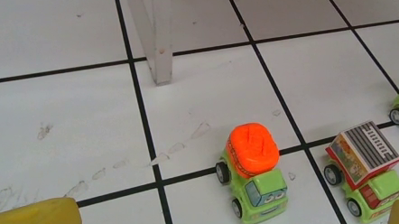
Query: Measure the gap from the fingertips to the orange-topped vehicle at pixel [253, 175].
[a] 0.199 metres [b] 0.054 metres [c] 0.028 metres [d] 0.103 metres
Result: [d]
